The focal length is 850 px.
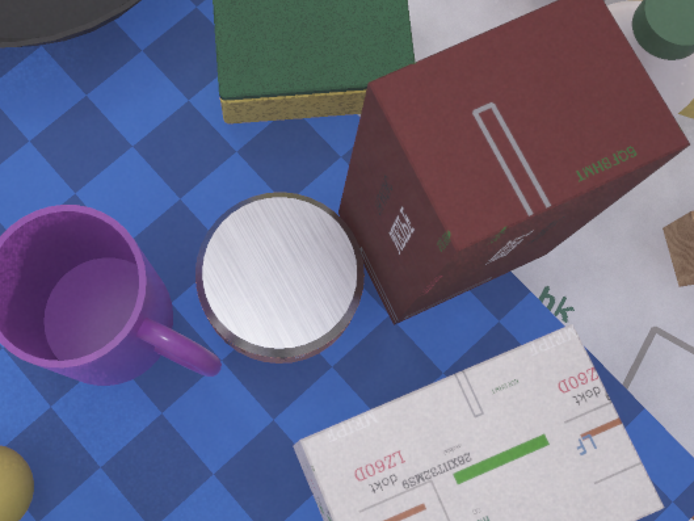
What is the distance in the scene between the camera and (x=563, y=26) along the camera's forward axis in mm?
314

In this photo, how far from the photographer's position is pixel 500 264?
40.5 cm

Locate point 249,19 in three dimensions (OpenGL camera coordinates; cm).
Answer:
(-5.1, 12.8, -44.7)

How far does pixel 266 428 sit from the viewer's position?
438 mm

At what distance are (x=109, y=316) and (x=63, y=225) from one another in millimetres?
76

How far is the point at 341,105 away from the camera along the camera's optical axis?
1.524 ft

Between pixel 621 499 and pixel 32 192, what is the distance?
336mm

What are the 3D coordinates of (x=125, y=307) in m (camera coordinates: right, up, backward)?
(-0.118, -0.025, -0.443)

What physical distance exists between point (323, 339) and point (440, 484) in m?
0.16

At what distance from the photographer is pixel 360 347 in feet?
1.48

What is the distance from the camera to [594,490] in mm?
274

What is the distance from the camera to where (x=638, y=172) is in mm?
315

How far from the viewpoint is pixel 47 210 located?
0.36 m

